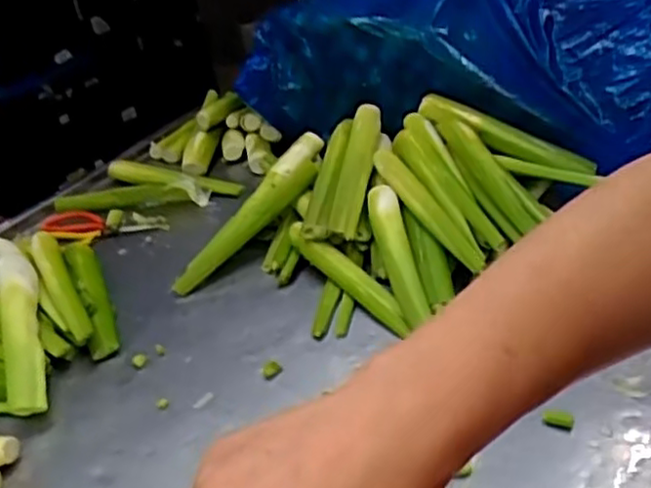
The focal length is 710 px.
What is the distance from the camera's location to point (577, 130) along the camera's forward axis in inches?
37.87

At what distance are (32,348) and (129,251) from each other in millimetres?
253

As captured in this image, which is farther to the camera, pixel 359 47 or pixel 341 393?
pixel 359 47

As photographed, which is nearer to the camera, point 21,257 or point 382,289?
point 382,289

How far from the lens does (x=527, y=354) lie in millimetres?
277

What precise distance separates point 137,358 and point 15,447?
6.40 inches

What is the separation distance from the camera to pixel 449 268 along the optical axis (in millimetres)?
845

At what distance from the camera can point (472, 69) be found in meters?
0.994

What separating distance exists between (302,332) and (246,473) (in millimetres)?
586

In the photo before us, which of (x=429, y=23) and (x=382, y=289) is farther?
(x=429, y=23)

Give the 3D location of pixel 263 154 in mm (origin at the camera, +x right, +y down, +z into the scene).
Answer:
(-101, -145, 1160)

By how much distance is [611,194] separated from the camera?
1.032 ft

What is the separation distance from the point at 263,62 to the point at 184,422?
2.024 ft

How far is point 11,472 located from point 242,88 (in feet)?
2.190

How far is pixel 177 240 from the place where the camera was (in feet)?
3.537

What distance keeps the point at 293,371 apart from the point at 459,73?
0.508 metres

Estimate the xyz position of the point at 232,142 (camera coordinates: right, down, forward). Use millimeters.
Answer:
(-162, -177, 1256)

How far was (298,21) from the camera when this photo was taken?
1.117 meters

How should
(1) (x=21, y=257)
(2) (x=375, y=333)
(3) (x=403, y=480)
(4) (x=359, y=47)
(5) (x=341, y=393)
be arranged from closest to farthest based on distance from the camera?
(3) (x=403, y=480) < (5) (x=341, y=393) < (2) (x=375, y=333) < (1) (x=21, y=257) < (4) (x=359, y=47)

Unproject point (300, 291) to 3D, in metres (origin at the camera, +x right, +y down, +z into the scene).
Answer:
(-0.032, 0.060, 0.907)

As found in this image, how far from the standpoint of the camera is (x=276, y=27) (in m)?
1.142

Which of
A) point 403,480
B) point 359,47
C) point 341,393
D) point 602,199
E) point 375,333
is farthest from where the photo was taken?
point 359,47

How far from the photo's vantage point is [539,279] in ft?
0.971
